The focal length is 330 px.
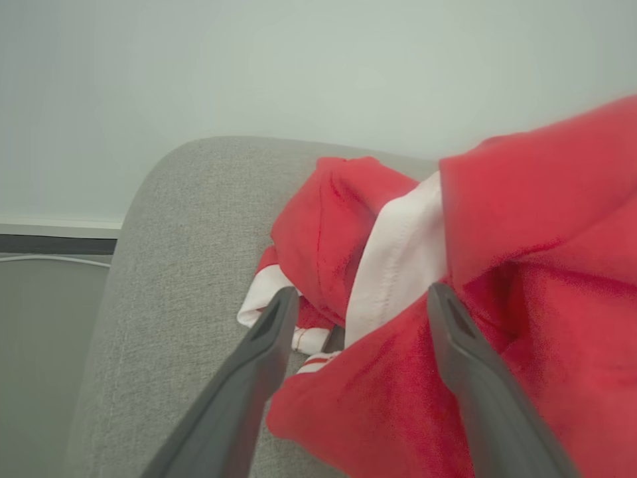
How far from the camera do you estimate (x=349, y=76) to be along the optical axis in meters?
0.444

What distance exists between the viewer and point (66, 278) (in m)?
0.565

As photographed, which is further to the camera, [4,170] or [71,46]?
[4,170]

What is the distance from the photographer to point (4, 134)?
0.459 m

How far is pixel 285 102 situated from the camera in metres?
0.466

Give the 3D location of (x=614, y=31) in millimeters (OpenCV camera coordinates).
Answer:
(409, -291, 413)

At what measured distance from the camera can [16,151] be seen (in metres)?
0.477

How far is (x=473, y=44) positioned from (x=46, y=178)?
623 millimetres

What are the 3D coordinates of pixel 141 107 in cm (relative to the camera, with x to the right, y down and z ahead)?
(-22.4, -16.6, 45.4)

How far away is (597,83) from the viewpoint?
46.9cm

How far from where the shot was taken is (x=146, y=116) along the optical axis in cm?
46.3

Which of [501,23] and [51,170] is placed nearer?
[501,23]

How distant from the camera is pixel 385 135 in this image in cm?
51.3

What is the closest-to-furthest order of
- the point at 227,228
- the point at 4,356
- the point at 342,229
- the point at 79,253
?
the point at 342,229 < the point at 227,228 < the point at 4,356 < the point at 79,253

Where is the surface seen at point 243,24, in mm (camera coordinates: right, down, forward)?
(-83, -240, 394)

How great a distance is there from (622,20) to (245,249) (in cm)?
58.0

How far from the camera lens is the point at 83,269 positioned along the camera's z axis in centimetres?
58.3

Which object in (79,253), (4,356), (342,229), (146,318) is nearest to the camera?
(342,229)

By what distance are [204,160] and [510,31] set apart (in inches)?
16.38

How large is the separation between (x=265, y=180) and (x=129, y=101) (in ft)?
0.940

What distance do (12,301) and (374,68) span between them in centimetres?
62.4

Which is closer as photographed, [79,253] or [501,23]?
[501,23]

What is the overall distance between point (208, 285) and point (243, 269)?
22 mm
